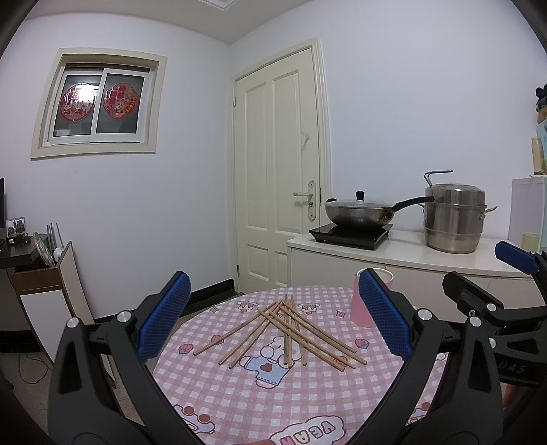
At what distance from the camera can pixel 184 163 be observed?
1.53 m

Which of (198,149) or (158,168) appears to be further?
(198,149)

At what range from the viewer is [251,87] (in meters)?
1.56

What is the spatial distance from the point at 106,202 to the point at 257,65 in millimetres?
1578

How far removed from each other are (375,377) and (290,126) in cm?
140.1

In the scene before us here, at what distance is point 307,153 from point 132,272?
58.50 inches

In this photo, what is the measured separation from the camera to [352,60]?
0.99m

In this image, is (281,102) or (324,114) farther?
(281,102)

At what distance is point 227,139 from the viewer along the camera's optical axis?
1.78 m

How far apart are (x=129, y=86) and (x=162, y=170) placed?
78.4 centimetres

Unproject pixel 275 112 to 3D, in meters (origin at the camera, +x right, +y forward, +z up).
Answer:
(0.002, 1.422, 0.717)

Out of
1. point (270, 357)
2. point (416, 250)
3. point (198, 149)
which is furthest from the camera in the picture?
point (198, 149)

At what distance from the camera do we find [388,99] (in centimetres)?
90.3

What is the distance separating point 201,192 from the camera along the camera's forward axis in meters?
1.66

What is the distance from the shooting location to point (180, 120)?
145.9cm

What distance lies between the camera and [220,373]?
250mm

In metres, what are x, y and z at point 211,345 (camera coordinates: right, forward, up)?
(-0.117, 0.317, -0.246)

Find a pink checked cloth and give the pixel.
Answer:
(239, 394)

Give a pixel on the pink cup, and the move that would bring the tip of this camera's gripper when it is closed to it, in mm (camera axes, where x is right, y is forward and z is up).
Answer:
(359, 308), offset (171, 241, -162)
